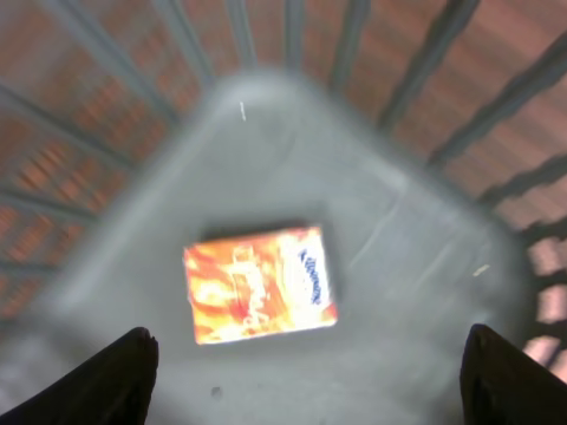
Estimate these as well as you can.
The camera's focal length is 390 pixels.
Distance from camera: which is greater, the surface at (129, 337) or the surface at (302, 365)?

The surface at (302, 365).

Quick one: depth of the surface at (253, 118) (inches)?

9.0 inches.

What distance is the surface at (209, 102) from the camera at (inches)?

9.0 inches.

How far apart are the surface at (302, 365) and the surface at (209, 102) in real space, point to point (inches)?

6.3 inches.

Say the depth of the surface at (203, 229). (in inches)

8.9 inches.

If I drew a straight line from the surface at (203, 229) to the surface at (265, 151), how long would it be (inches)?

2.3 inches.

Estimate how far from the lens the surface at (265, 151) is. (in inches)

9.0 inches.

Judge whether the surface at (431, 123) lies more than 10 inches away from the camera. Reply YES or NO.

NO.

